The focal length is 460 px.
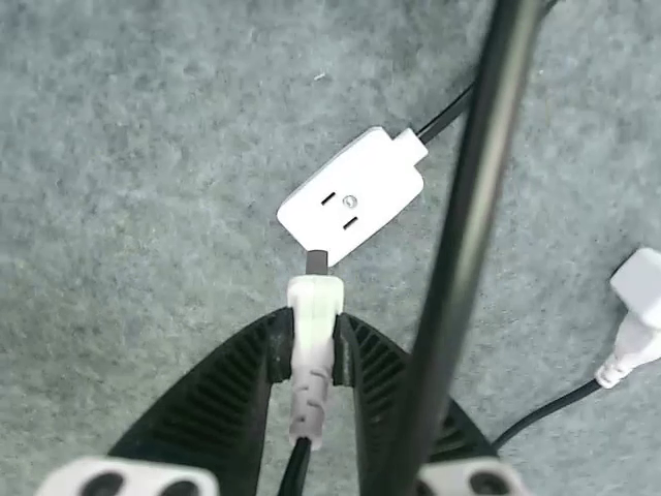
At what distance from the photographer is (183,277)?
0.20 metres

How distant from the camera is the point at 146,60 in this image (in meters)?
0.17

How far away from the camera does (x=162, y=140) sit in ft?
0.58

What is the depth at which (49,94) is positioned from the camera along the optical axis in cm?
17.1

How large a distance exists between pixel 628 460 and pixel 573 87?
20.7 centimetres

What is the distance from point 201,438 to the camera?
85mm

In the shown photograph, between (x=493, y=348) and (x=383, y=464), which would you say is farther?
(x=493, y=348)

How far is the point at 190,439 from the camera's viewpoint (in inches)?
3.31

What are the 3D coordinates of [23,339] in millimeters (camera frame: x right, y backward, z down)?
(-149, -219, 42)

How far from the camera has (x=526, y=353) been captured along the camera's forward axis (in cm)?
22.2

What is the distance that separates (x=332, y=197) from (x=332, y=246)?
0.02 m

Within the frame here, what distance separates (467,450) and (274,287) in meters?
0.14

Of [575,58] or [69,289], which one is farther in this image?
[69,289]

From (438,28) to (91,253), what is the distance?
164mm

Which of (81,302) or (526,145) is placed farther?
(81,302)

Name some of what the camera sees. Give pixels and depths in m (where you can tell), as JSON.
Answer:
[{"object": "flat socket", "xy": [353, 197], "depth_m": 0.169}, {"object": "white two-prong plug", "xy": [312, 300], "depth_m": 0.135}, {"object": "dark cable", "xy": [465, 228]}]

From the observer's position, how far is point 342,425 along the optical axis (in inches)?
9.56

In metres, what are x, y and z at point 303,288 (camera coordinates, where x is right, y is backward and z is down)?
(-0.011, -0.138, 0.012)
